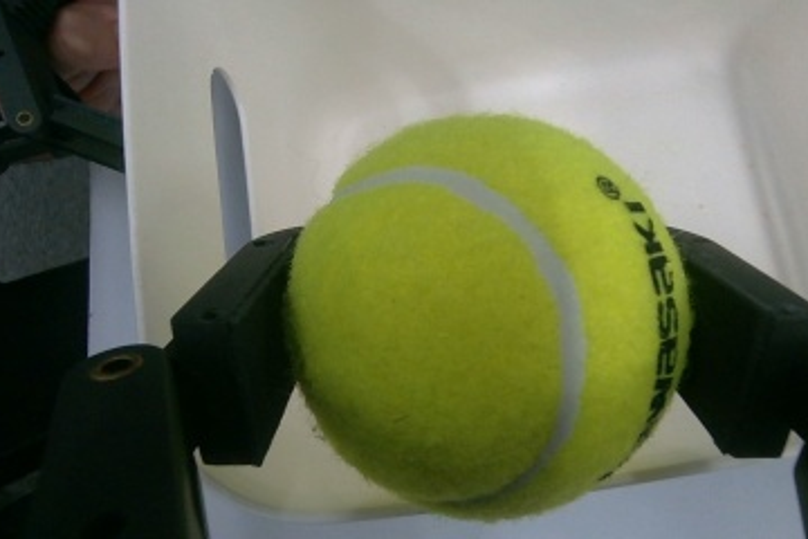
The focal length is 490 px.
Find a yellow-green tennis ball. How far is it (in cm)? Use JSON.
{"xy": [490, 313], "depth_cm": 5.6}
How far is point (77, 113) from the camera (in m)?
0.153
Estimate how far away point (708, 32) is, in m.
0.248
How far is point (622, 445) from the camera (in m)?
0.063
